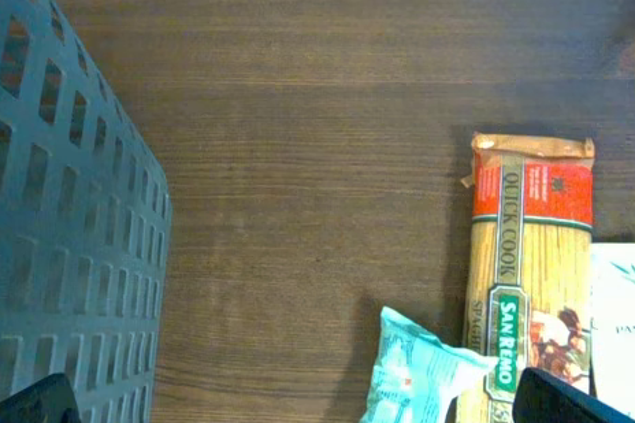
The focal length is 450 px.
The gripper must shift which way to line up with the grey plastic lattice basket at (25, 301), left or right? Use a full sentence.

In the photo, the grey plastic lattice basket at (25, 301) is found to the left of the gripper.

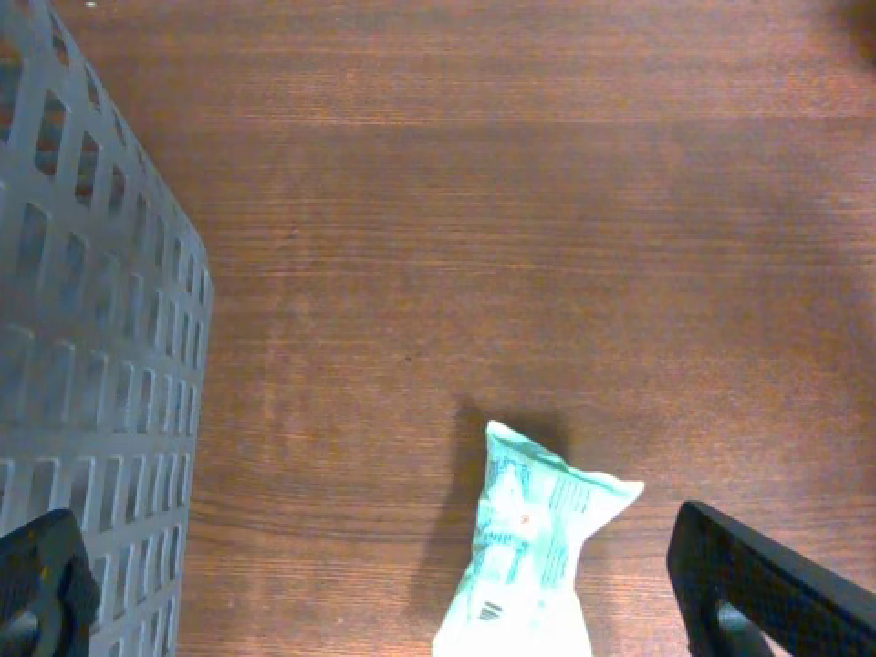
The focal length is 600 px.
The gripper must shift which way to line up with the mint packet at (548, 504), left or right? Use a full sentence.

In the photo, the mint packet at (548, 504) is found to the right of the gripper.

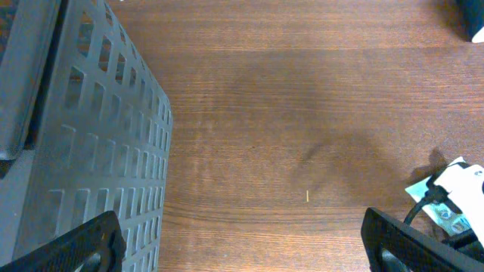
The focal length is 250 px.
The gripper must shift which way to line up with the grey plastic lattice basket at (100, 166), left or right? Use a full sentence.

In the photo, the grey plastic lattice basket at (100, 166) is found to the left of the gripper.

